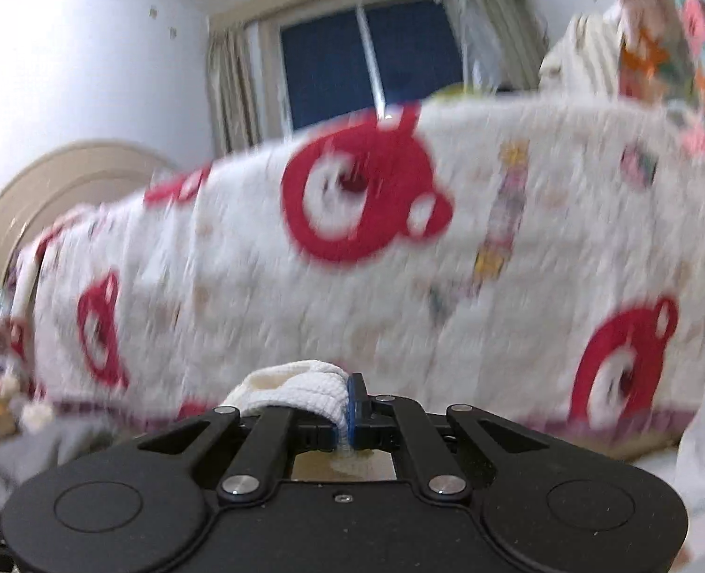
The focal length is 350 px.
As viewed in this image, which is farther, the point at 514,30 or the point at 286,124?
the point at 286,124

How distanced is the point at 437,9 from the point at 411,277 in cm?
267.4

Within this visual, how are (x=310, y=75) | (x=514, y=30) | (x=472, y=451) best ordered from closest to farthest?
(x=472, y=451), (x=514, y=30), (x=310, y=75)

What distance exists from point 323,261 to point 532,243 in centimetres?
28.1

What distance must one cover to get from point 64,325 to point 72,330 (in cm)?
3.6

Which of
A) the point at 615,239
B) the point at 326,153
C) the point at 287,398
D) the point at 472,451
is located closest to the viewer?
the point at 472,451

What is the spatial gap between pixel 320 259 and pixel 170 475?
1.413ft

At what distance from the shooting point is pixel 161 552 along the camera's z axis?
0.034 meters

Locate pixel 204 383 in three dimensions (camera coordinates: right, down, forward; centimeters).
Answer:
(-24.4, 15.9, 53.1)

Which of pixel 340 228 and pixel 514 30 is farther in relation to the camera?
pixel 514 30

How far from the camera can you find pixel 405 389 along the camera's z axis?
1.542 ft

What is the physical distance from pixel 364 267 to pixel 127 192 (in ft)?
5.057

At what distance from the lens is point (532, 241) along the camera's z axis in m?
0.413

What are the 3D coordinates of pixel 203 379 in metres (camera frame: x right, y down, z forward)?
(-0.246, 0.152, 0.531)

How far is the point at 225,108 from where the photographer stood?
7.683 feet

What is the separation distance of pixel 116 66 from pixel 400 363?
224.0 centimetres

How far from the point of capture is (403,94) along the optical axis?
2.214 meters

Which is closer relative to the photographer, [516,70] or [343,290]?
[343,290]

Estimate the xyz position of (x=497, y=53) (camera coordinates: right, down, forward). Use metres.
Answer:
(0.995, -1.604, 1.869)

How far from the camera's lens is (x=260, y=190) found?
0.509 metres

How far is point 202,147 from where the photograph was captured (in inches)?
86.58

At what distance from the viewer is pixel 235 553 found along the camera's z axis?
39 millimetres

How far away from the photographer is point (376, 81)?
2.233m
